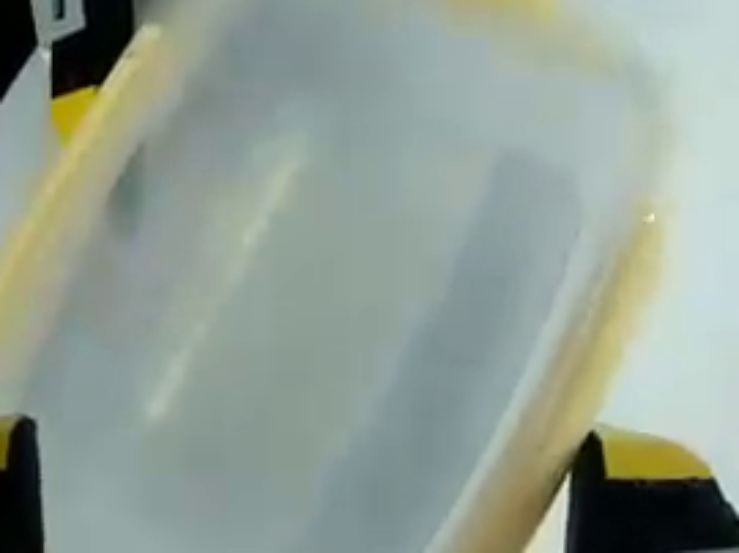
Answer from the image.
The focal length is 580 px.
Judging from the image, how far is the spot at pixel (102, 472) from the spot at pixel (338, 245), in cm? approx 13.3 cm
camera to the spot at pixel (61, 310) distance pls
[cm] That's 22.5 cm.
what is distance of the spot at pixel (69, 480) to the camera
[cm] About 20.8 cm from the camera.
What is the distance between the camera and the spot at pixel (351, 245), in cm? The spot at pixel (351, 245) sits about 21.7 cm away.
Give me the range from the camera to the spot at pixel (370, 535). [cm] It's 19.3 cm away.
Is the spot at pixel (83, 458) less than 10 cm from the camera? No
